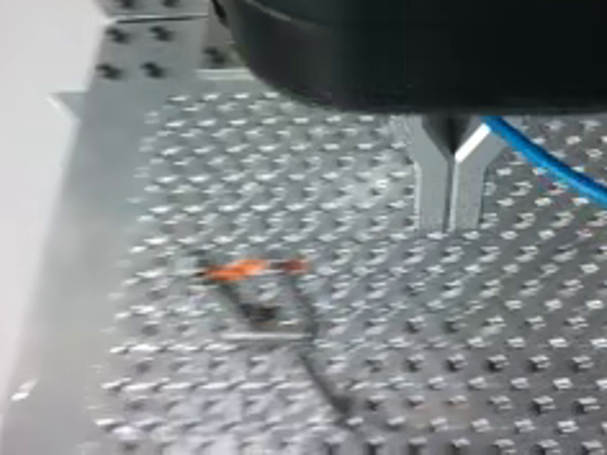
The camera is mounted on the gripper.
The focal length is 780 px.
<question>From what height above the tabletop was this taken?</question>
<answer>~0.382m.</answer>
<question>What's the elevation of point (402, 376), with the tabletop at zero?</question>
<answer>~0.000m.</answer>
